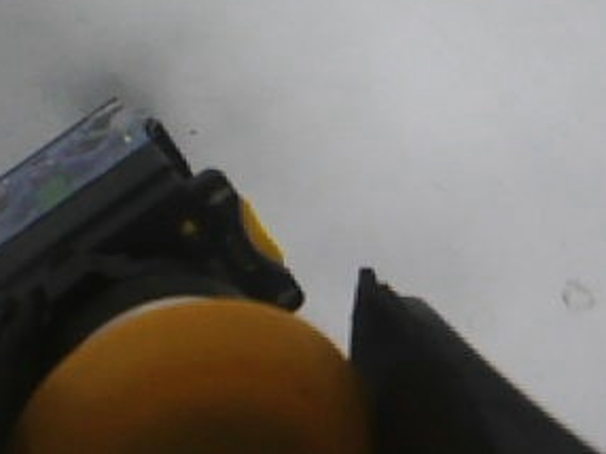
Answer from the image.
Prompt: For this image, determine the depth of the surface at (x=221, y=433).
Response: 10.5 centimetres.

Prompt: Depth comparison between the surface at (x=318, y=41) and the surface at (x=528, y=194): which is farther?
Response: The surface at (x=528, y=194).

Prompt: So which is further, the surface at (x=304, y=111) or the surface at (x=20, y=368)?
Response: The surface at (x=304, y=111).

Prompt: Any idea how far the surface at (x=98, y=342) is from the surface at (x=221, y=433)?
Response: 1.6 centimetres.

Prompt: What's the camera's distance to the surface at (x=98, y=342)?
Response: 10.8 centimetres.

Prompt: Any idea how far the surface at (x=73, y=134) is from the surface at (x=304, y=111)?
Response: 4.8 centimetres.

